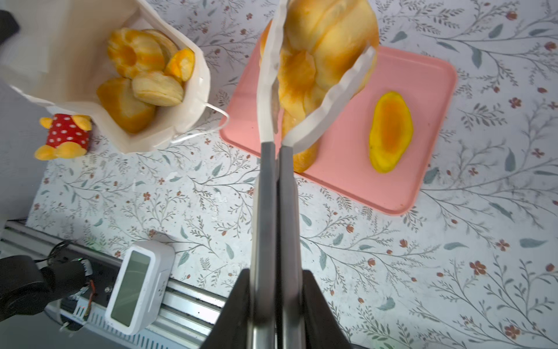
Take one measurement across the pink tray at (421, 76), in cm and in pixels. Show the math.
Real size ≈ 27.1 cm
Edges: (353, 199), (416, 54)
Size in the image = √((416 - 353)² + (199 - 54)²) = 158 px
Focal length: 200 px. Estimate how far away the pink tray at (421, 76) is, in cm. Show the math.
Distance from the camera = focal length × real size / size in the image = 200 × 27.1 / 158 = 34.3 cm
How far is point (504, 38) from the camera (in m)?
0.331
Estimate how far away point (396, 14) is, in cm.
38.3
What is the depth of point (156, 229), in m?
0.415
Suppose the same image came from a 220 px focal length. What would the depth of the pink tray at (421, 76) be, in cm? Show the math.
Distance from the camera = focal length × real size / size in the image = 220 × 27.1 / 158 = 37.7 cm
